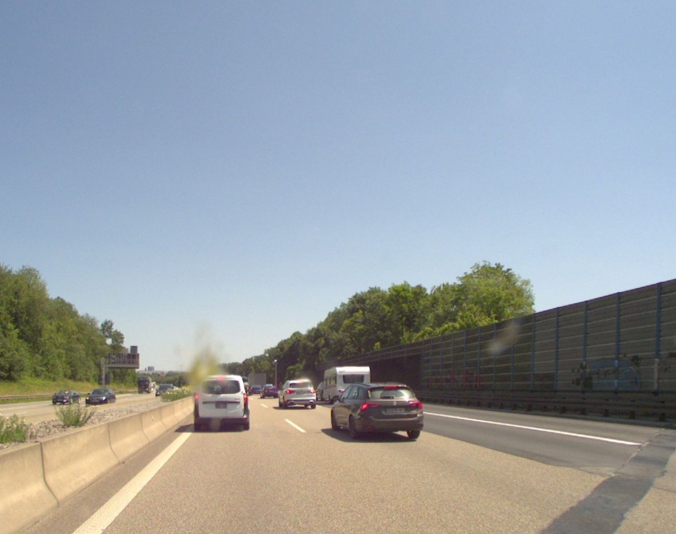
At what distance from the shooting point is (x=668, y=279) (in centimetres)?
2225

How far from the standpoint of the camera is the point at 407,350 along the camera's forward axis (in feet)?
161

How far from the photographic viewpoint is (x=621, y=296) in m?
24.4

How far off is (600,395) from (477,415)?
14.5ft

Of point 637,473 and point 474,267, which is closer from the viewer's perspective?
point 637,473

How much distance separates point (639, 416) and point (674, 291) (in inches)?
178

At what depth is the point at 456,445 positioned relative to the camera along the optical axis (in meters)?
11.9

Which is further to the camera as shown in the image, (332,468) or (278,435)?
(278,435)

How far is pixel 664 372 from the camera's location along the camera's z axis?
21.8 metres

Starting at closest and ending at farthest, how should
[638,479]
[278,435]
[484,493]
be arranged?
[484,493] < [638,479] < [278,435]

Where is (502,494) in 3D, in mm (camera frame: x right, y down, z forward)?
(2084, 2892, 7043)

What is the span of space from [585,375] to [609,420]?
5.62 m

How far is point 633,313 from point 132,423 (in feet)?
66.0

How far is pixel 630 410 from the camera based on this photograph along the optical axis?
75.6 feet

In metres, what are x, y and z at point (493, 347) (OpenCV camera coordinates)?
(8.89, 4.90, 34.21)

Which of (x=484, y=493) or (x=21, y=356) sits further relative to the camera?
(x=21, y=356)

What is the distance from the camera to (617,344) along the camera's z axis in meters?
24.2

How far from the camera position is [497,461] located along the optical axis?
1009cm

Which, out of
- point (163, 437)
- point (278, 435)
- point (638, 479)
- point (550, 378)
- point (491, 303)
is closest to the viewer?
point (638, 479)

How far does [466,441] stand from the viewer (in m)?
13.3

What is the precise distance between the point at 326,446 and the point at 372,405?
1.71 m

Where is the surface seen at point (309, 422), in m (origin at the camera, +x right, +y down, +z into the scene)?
(-1.05, 5.40, 18.73)

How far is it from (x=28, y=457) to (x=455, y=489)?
5506 millimetres
